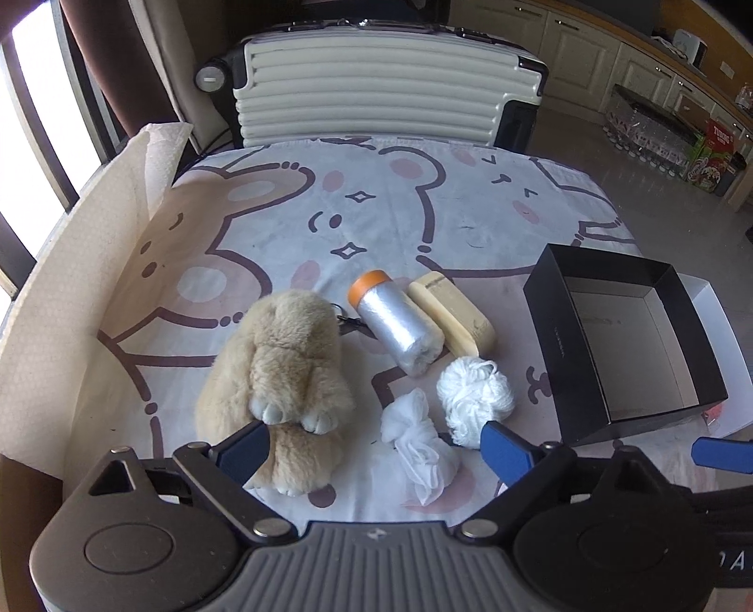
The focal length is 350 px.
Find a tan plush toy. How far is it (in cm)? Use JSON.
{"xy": [278, 376], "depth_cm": 21.6}
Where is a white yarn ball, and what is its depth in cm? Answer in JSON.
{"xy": [473, 400], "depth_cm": 24.9}
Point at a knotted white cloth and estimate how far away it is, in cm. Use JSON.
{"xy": [418, 443], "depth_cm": 23.9}
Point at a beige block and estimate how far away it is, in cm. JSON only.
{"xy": [454, 312], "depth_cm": 28.7}
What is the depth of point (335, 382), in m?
0.239
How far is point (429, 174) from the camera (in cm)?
45.7
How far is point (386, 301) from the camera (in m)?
0.296
